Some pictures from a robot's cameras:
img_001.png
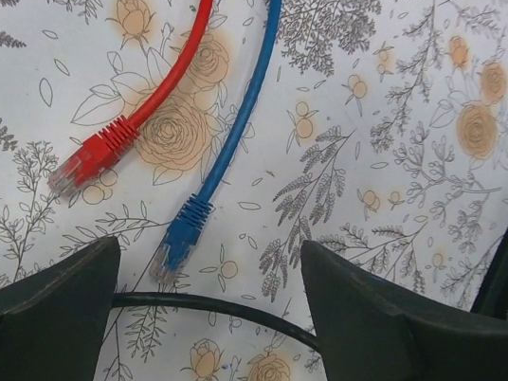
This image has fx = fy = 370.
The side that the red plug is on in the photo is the left.
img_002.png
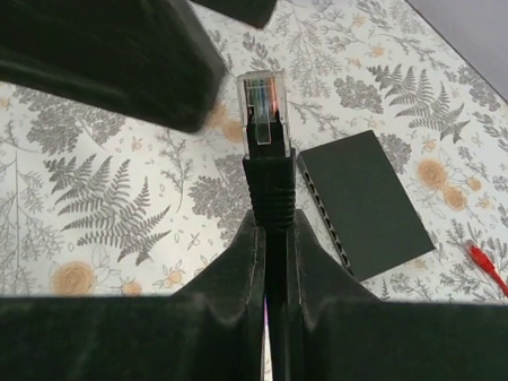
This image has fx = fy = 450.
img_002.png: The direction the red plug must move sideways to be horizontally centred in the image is left.
